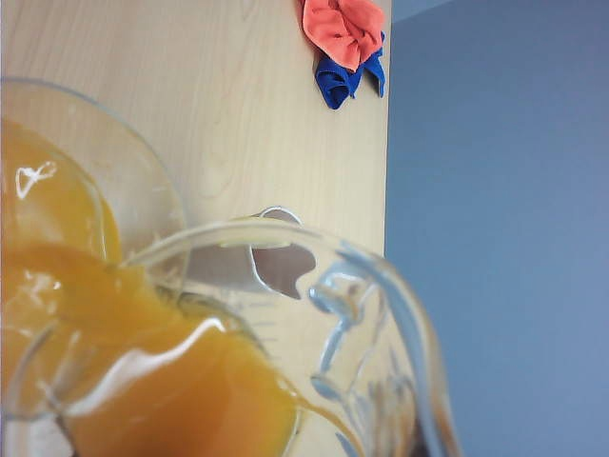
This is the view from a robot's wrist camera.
Estimate the true distance between the surface at x=6, y=16 and the surface at x=99, y=35. Measure in cm. No need to be exact.
Answer:
6
Find the distance between the surface at x=451, y=106 and the camera. Measure in cm. No need to be exact.
Answer:
207
Find the distance between the surface at x=99, y=35 and the camera. Measure in cm. No need to be exact.
Answer:
32
how far away is the surface at x=6, y=16 from the camera in this shot
Measure in cm. No need to be exact.
Answer:
26
how far is the surface at x=377, y=167 from the surface at x=428, y=288 in real life
Measure in cm. No need to be exact.
Answer:
118
